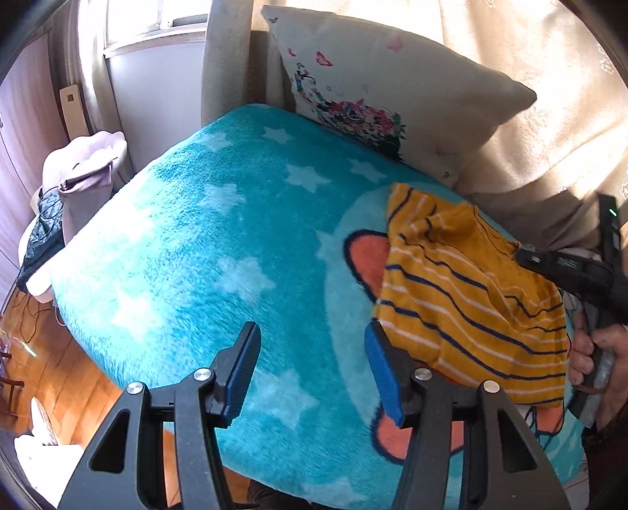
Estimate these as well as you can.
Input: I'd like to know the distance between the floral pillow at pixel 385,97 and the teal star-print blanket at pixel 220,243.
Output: They're about 26.2 cm apart.
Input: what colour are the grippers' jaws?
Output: Mostly black, some blue inside
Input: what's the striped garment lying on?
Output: It's on a fuzzy blanket with a star print, spread over what looks like a bed.
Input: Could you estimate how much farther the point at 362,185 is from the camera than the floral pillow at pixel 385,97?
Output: By about 7.7 cm.
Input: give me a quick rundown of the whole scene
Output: A striped garment lies on a fuzzy star-print blanket, with a floral pillow and curtains behind it. Black gripper jaws are in the foreground, and a hand at the right holds another dark device near the garment. A window and a white bin-like object with a dark bag or cloth are off to the left.
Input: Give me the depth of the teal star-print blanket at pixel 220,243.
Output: Around 22.9 cm.
